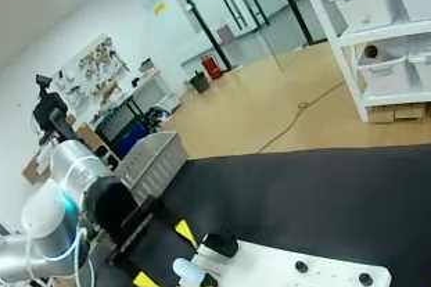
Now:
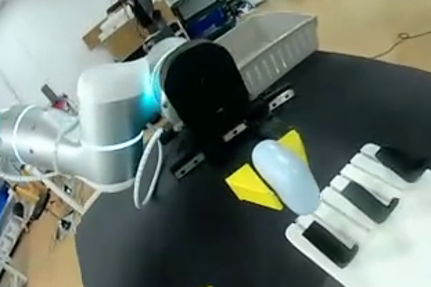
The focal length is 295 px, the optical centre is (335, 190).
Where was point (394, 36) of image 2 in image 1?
[295, 108]
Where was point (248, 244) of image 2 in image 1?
out of view
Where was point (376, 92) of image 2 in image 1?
[221, 185]
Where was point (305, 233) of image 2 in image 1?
out of view
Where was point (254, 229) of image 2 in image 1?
out of view
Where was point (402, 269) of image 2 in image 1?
out of view
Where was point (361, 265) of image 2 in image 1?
out of view
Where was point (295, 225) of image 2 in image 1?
out of view
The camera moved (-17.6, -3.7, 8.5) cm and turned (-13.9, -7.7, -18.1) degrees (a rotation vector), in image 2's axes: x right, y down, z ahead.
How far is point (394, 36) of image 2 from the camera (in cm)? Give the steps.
Match in image 1: (295, 108)
Lens distortion: too large to triangulate
Depth by eye: about 199.9 cm
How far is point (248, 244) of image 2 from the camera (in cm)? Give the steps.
Match in image 1: out of view, so can't triangulate
Depth by eye: about 33.8 cm
